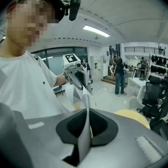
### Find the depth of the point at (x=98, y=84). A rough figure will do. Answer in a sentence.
It's 314cm away.

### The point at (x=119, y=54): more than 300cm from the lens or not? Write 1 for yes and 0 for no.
1

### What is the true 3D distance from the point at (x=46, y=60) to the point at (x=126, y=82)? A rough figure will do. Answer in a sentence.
I get 497cm.

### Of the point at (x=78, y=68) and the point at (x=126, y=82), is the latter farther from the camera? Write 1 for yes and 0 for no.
1

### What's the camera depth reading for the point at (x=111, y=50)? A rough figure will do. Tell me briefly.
Roughly 421cm.

